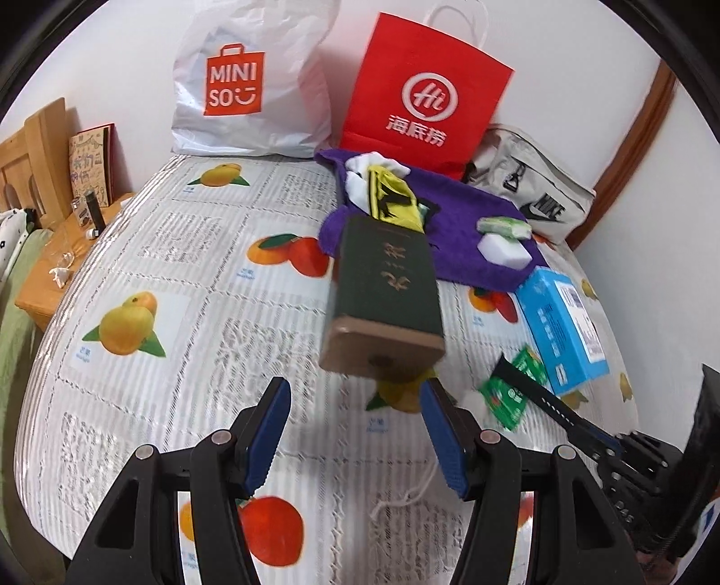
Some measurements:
Find the distance between the yellow cloth at [396, 198] and the camera. Use a full sentence.
=> The distance from the camera to the yellow cloth at [396, 198] comes out to 31.7 cm.
the red paper bag at [419, 99] vs the fruit-print cover at [203, 252], which is further away
Use a full sentence.
=> For the red paper bag at [419, 99] versus the fruit-print cover at [203, 252], the deeper object is the red paper bag.
Checking: how far is the grey Nike pouch at [536, 194] from my camera right now? Use a full sentence.
=> The camera depth at the grey Nike pouch at [536, 194] is 42.1 cm.
distance the yellow cloth at [396, 198] and the purple towel at [455, 212]
Use a full sentence.
=> From the yellow cloth at [396, 198] to the purple towel at [455, 212] it is 14.8 cm.
Does the camera see the white Miniso bag at [243, 86] at a greater distance than the purple towel at [455, 212]? Return a boolean.
=> false
Tell me the distance between the dark green box at [385, 288] and the white Miniso bag at [243, 86]. Use a full sentence.
=> The straight-line distance between the dark green box at [385, 288] and the white Miniso bag at [243, 86] is 31.2 cm.
